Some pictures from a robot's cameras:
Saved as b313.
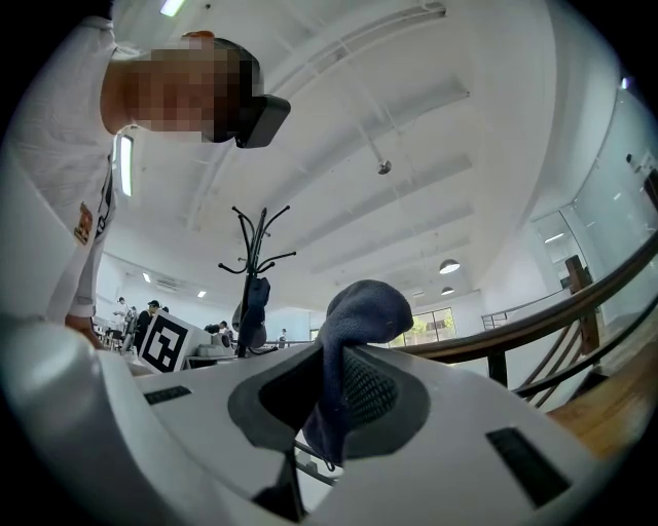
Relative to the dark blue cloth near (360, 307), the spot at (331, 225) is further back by 3.93 metres.
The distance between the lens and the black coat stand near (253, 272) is 0.67 metres.
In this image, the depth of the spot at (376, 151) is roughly 1.92 metres.
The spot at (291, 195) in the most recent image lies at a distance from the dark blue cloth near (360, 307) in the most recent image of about 3.49 metres.
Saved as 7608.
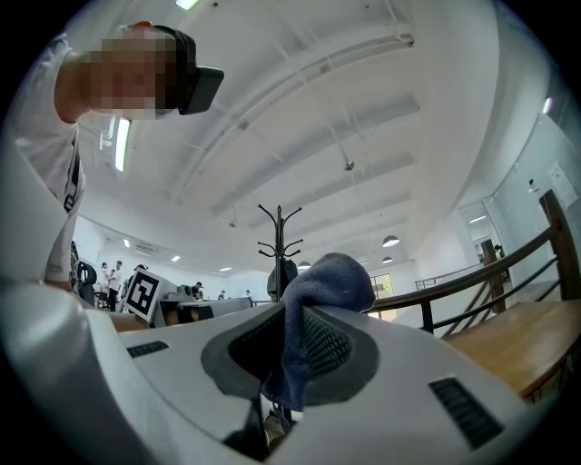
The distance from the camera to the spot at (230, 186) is 3.30 metres.
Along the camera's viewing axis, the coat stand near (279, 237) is 0.97 metres out.
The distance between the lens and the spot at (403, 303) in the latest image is 0.66 metres.
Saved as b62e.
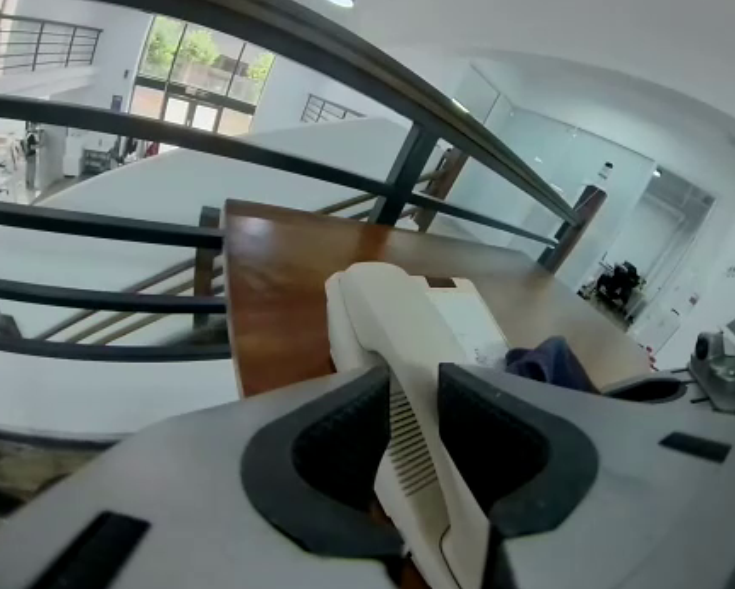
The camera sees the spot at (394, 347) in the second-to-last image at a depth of 0.04 metres.
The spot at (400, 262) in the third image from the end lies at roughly 5.40 metres from the camera.
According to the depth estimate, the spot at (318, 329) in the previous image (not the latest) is 0.08 metres from the camera.
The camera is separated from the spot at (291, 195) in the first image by 3.11 metres.
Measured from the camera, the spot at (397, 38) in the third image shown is 3.05 metres away.
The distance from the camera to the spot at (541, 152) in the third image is 3.22 metres.
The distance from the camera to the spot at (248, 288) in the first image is 0.61 metres.
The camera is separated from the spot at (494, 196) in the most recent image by 3.65 metres.
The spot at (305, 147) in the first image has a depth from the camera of 2.25 metres.
